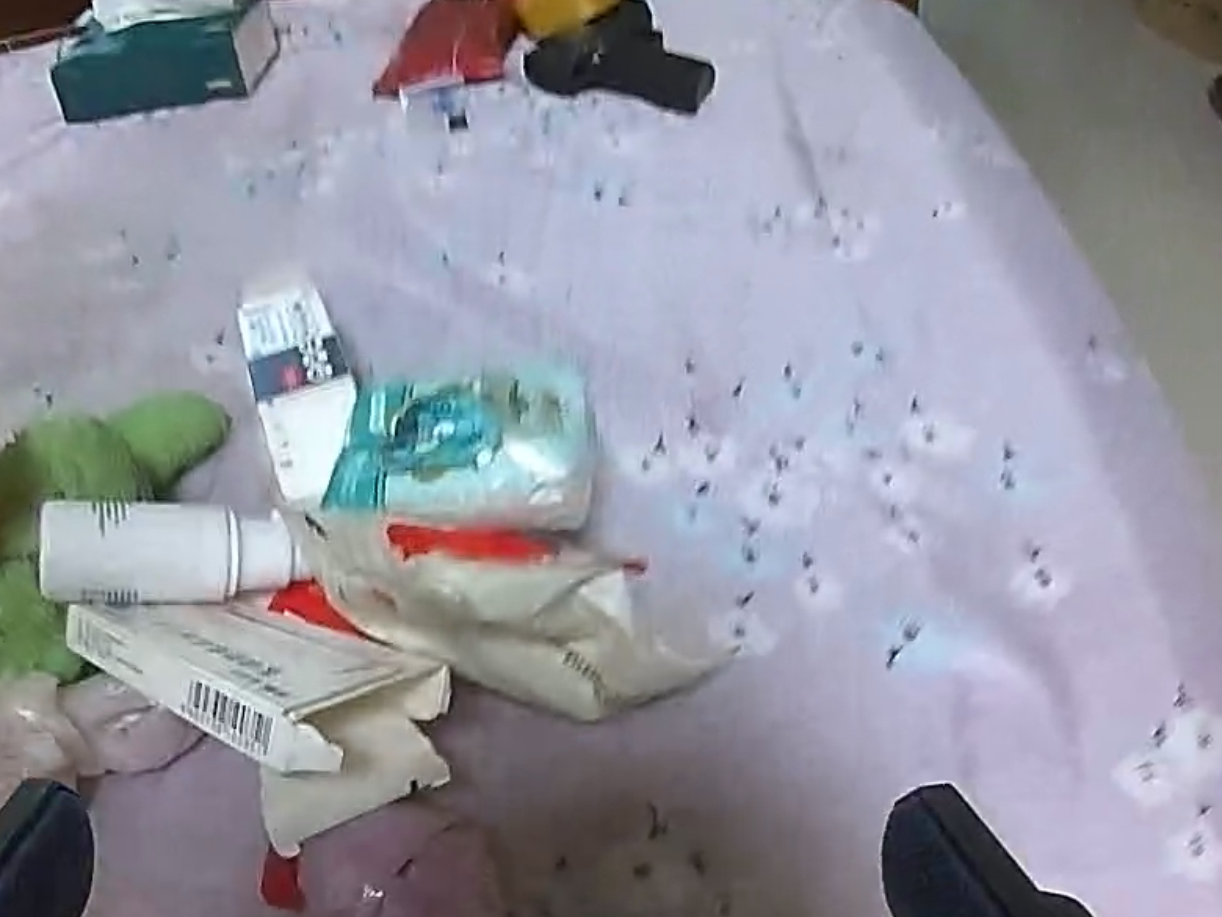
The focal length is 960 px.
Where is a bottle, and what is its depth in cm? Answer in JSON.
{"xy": [118, 554], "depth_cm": 26.4}
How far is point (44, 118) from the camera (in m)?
0.628
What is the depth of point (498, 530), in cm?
26.0
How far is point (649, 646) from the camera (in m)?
0.250
